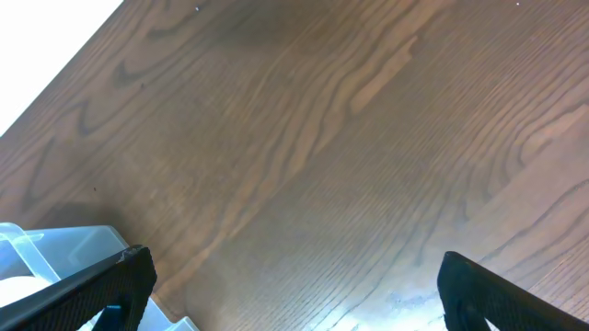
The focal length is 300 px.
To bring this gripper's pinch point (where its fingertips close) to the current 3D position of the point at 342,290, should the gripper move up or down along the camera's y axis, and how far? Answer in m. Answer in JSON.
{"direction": "down", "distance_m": 0.117}

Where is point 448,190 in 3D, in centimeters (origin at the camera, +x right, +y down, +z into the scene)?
(18.3, 3.1, 34.7)

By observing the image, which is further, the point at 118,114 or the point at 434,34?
the point at 118,114

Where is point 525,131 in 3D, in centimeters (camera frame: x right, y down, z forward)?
(26.7, -3.8, 33.9)

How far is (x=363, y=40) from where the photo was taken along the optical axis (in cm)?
36.8

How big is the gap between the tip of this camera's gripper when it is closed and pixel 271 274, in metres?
0.296

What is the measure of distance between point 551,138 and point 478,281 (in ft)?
1.194

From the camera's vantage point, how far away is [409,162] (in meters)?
0.354

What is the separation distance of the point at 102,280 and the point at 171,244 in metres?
0.343

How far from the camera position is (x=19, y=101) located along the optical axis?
1.374 ft

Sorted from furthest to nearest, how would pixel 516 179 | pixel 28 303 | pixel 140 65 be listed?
1. pixel 140 65
2. pixel 516 179
3. pixel 28 303

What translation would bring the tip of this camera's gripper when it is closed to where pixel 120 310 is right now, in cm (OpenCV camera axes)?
(-4.8, 0.6, -1.3)

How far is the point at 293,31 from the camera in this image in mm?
381

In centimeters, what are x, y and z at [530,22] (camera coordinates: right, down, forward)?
(27.7, -16.5, 34.3)

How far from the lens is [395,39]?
36.3 cm

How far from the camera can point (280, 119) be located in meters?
0.378

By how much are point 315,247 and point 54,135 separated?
0.399 meters

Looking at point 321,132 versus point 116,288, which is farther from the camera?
point 321,132

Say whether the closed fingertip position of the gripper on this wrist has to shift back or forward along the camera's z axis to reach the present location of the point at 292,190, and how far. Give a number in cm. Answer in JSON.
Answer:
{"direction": "forward", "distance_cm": 27.7}

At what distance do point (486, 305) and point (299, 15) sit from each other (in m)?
0.385

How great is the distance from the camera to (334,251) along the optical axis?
36.2cm

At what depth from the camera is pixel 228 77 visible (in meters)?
0.391

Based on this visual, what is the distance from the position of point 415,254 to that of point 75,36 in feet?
1.740

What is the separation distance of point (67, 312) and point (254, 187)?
31.5cm

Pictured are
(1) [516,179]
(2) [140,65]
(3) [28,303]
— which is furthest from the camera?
(2) [140,65]

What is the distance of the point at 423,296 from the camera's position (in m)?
0.345
